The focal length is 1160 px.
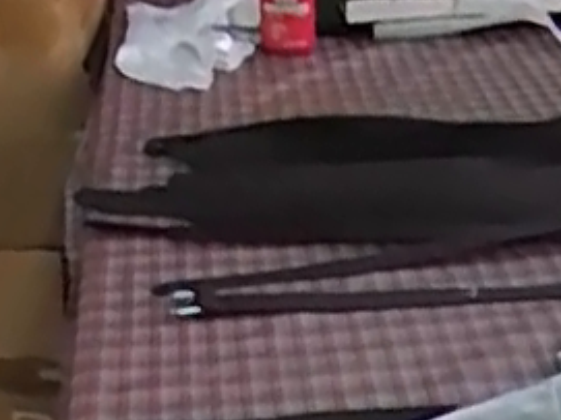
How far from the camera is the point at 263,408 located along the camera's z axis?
73.9cm

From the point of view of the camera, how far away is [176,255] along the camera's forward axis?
90.7cm

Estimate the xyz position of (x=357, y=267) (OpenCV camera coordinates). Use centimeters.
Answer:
(5.9, 4.5, 89.2)

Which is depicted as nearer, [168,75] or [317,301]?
[317,301]

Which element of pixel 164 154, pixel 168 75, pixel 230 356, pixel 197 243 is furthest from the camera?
pixel 168 75

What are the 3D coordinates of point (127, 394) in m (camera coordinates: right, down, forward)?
(-0.100, 0.121, 0.759)

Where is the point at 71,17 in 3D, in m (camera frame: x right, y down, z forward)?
(-0.220, -0.202, 1.263)

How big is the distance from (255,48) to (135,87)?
0.14 meters

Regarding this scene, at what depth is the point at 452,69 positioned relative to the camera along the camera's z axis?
121.8 centimetres

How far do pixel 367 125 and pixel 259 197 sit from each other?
0.400 feet

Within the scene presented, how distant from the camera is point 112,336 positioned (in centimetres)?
82.9

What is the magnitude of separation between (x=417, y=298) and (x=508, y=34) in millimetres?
512

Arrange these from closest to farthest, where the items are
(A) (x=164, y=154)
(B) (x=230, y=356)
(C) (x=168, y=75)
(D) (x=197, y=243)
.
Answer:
(B) (x=230, y=356), (D) (x=197, y=243), (A) (x=164, y=154), (C) (x=168, y=75)

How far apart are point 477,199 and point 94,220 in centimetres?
31.2

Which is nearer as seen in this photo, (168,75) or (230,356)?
(230,356)

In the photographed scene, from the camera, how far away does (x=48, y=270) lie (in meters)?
1.39

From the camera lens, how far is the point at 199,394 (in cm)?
75.9

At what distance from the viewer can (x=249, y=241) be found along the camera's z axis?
0.94 meters

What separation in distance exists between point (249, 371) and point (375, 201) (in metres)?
0.23

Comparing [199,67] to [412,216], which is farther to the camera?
[199,67]

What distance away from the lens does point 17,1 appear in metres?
1.24

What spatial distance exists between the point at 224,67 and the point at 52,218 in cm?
28.8

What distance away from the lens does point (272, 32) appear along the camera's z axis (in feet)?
4.15
